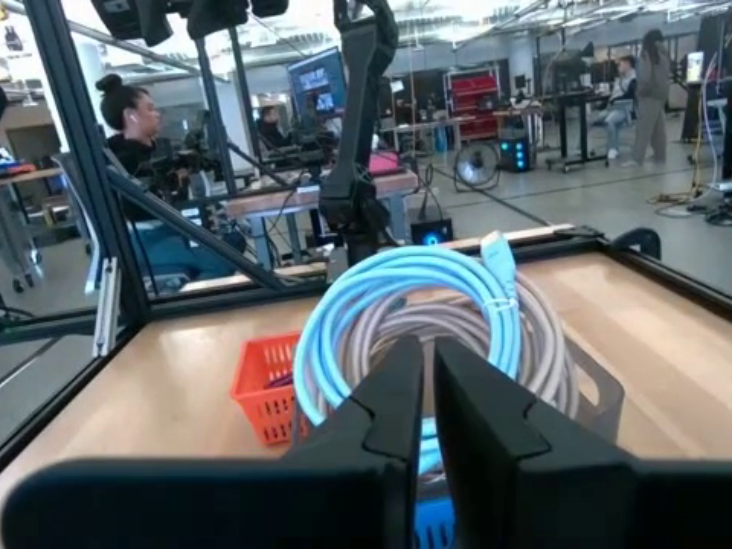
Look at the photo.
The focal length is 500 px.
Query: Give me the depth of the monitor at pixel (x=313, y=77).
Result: Looks like 11.2 feet.
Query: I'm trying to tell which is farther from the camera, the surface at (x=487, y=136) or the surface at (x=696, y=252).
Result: That's the surface at (x=487, y=136).
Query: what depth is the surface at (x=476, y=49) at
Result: Estimated at 16.0 feet.
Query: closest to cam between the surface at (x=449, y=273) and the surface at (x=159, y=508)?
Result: The surface at (x=159, y=508) is nearer.
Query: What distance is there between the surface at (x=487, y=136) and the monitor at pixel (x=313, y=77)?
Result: My estimate is 8.3 feet.
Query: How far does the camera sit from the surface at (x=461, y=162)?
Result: The surface at (x=461, y=162) sits about 17.0 feet away.
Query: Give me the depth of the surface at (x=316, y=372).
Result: Depth: 1.0 feet.
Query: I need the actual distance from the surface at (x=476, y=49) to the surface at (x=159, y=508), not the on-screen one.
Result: I'd say 17.9 feet.
